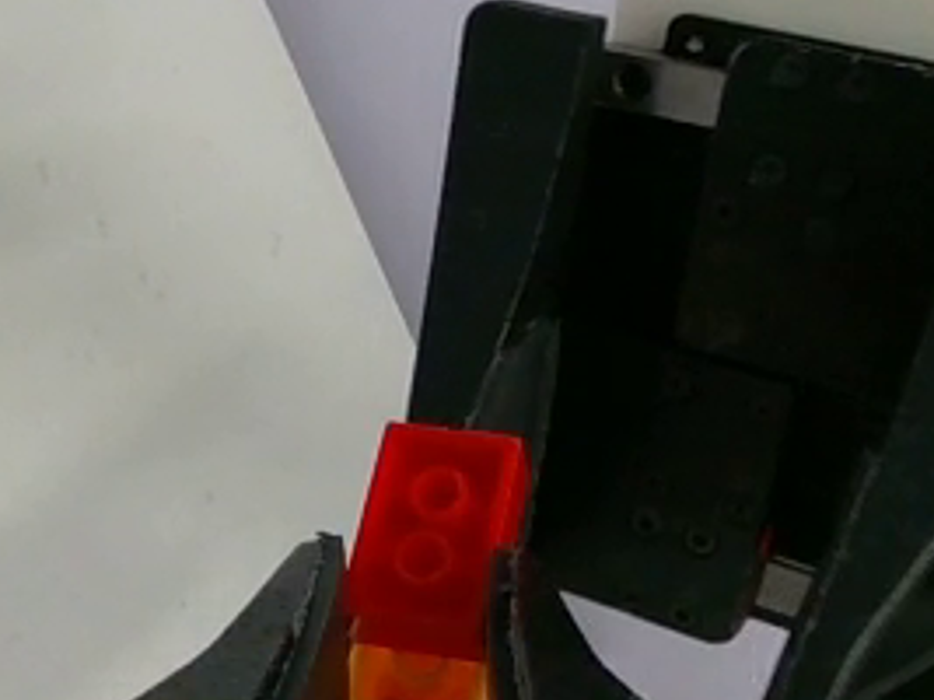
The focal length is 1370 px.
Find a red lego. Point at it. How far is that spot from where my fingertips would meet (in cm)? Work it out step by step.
Where the fingertips would meet: pixel (416, 574), depth ≈ 14.9 cm
Red lego: pixel (449, 491), depth ≈ 15.3 cm
Forward = object depth − fingertip depth = 15.3 − 14.9 = 0.4 cm
Right of the fingertips ≈ 0.3 cm
Down from the fingertips ≈ -0.9 cm
Distance = √(forward² + right² + down²) = √(0.4² + 0.3² + (-0.9)²) = 1.0 cm
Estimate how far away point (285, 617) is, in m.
0.117
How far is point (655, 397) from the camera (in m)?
0.226
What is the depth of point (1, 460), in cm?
48.1
